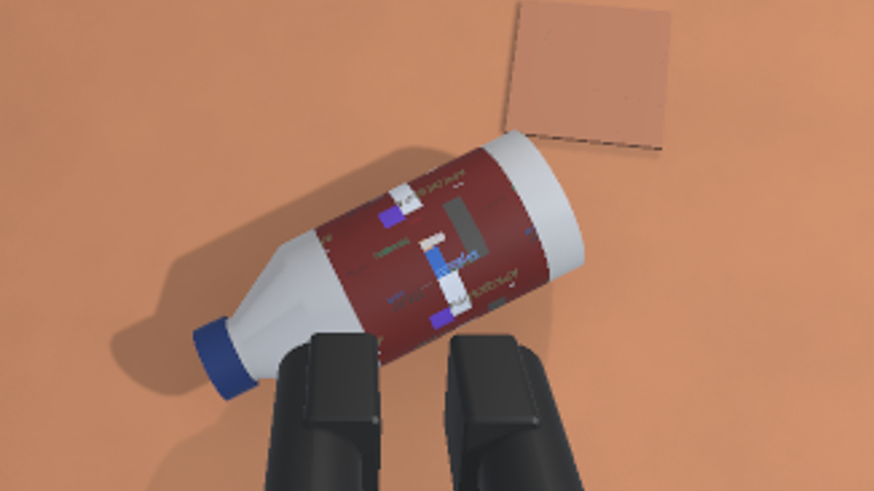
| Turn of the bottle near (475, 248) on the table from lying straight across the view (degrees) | 27 |
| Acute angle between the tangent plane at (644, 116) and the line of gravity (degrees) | 90 |
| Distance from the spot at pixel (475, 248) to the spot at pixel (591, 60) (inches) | 5 |
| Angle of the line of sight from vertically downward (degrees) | 17 |
